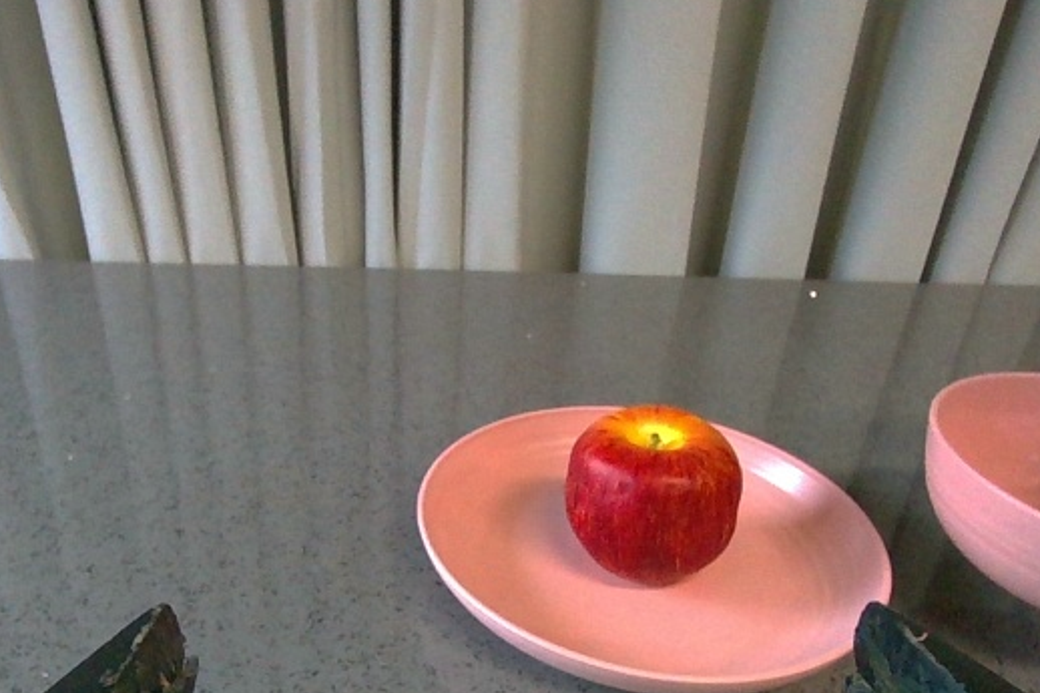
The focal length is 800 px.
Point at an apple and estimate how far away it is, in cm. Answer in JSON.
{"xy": [655, 475], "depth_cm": 30.2}
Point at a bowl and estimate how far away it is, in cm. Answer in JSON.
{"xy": [1002, 426], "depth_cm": 36.5}
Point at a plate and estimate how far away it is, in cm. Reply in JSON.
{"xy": [765, 617], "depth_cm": 31.8}
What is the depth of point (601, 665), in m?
0.27
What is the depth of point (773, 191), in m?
0.69
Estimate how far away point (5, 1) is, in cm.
63.3
